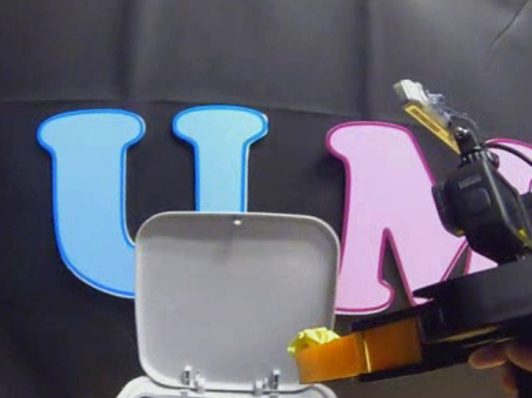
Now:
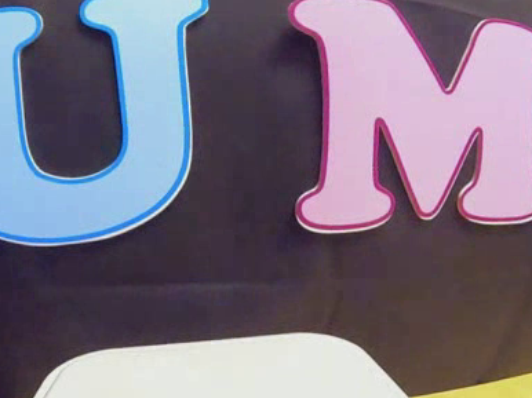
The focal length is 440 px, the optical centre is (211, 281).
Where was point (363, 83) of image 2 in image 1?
[378, 199]
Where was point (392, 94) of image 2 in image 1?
[400, 209]
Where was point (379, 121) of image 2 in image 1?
[386, 230]
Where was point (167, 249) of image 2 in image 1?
hidden
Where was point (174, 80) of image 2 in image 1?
[237, 188]
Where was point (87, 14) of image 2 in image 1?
[178, 126]
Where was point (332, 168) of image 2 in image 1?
[346, 264]
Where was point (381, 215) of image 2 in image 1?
[381, 303]
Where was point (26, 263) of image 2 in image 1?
[109, 307]
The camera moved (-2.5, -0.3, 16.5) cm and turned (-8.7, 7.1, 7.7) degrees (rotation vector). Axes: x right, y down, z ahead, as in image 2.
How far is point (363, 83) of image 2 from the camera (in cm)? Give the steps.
Match in image 1: (378, 199)
Lens distortion: too large to triangulate
Depth ≈ 41.2 cm
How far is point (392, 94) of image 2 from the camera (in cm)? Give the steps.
Match in image 1: (400, 209)
Lens distortion: too large to triangulate
Depth ≈ 41.7 cm
